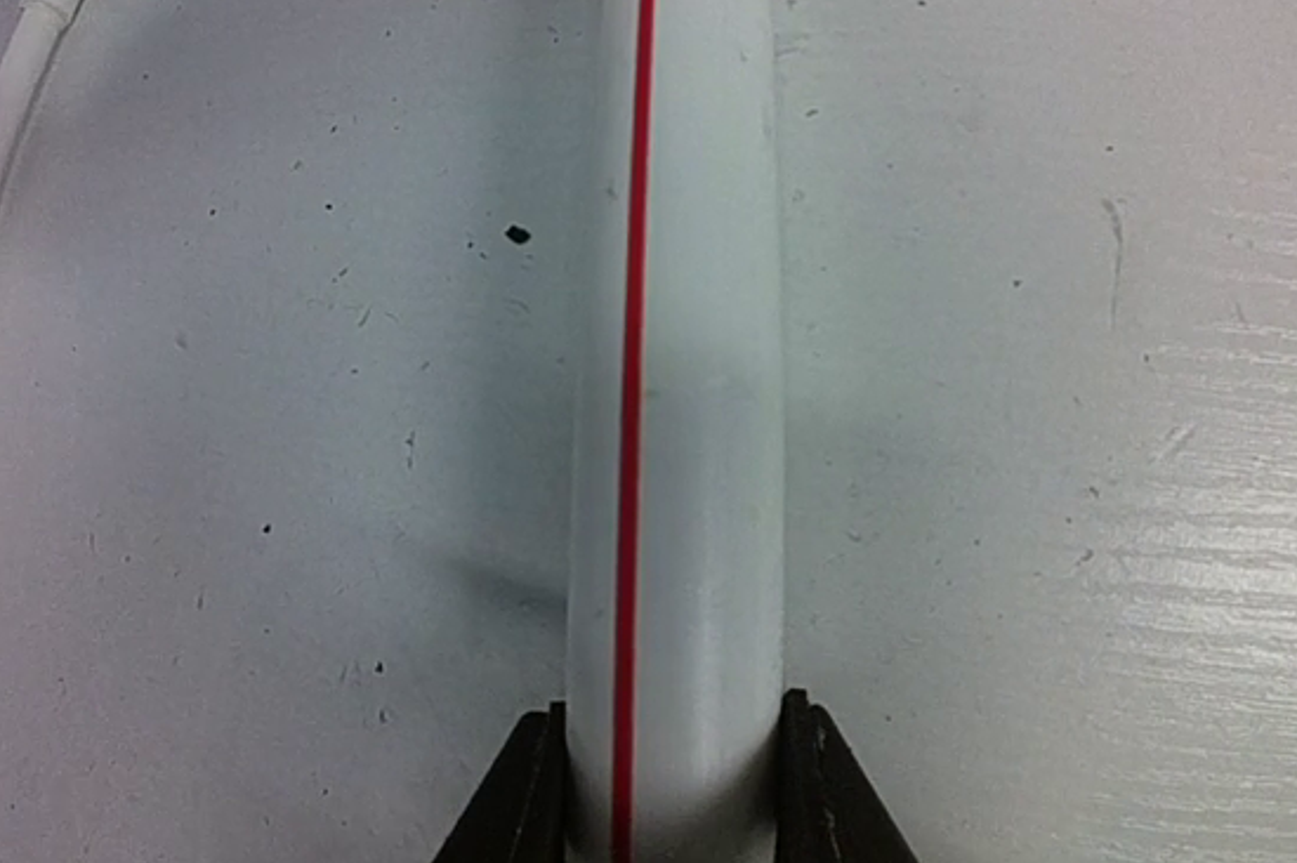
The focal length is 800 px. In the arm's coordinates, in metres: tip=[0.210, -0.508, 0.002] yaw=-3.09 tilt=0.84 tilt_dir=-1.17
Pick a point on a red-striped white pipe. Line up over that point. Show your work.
Red-striped white pipe: pixel (673, 630)
Where the gripper would land: (685, 738)
Error right in the image ≈ 0.004 m
Error up in the image ≈ 0.015 m
Image right, in the arm's axes = (cos(yaw), sin(yaw)) = (cos(-3.09), sin(-3.09)) = (-0.999, -0.052)
Image up, in the arm's axes = (-sin(yaw), cos(yaw)) = (0.052, -0.999)
Move = error right × image right + error up × image up = 0.004 × (-0.999, -0.052) + 0.015 × (0.052, -0.999) = (-0.003, -0.015) m
Goal = tip + move = (0.210, -0.508) + (-0.003, -0.015) = (0.207, -0.523) m
Length of the move = √((-0.003)² + (-0.015)²) = 0.015 m
Lined up already (within 0.02 m)? 0.015 < 0.02, so yes
